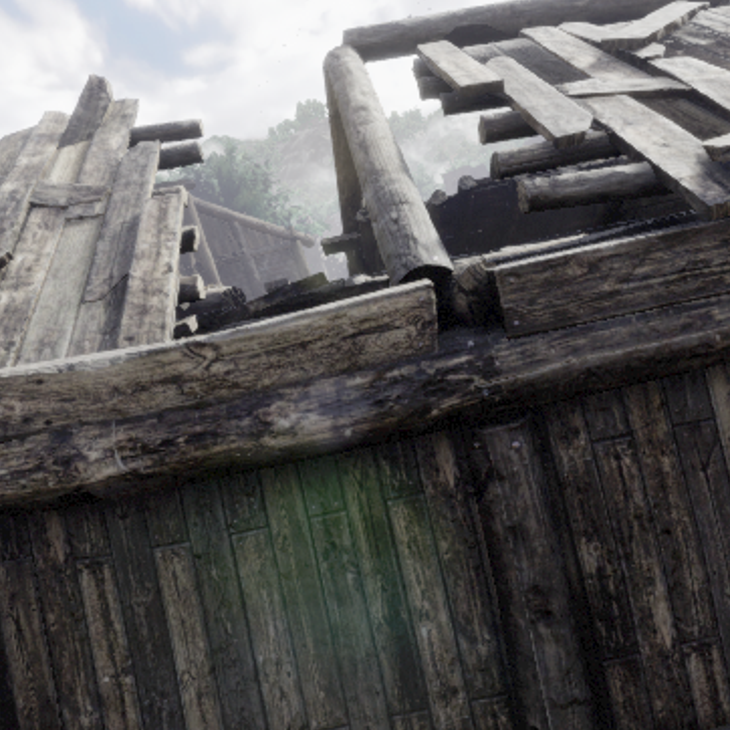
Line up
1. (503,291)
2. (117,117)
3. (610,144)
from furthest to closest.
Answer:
1. (117,117)
2. (610,144)
3. (503,291)

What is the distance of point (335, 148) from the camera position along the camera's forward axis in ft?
30.7

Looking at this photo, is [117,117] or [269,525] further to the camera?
[117,117]

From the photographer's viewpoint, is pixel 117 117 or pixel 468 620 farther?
pixel 117 117

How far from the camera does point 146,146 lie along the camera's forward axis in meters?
6.74

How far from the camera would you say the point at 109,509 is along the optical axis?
150 inches

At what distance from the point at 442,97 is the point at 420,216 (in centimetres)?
197

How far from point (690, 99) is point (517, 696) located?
446 cm

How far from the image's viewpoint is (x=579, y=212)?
12001mm

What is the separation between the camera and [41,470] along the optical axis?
144 inches

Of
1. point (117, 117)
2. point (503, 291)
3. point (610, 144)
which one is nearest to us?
point (503, 291)

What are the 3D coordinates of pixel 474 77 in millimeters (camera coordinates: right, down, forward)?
(987, -2623, 5796)

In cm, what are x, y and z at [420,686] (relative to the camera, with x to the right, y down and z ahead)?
(31, 188, 395)

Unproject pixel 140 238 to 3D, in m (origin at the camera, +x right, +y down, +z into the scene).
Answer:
(-1.99, -1.12, 5.51)

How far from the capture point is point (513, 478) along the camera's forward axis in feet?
12.4

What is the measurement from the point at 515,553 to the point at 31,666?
2928 millimetres

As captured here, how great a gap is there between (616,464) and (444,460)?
3.25 feet

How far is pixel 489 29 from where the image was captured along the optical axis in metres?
7.96

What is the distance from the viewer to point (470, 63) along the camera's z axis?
20.8 feet

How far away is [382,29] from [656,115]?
4.47 meters

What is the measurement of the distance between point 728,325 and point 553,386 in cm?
102

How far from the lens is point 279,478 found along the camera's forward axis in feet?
12.6
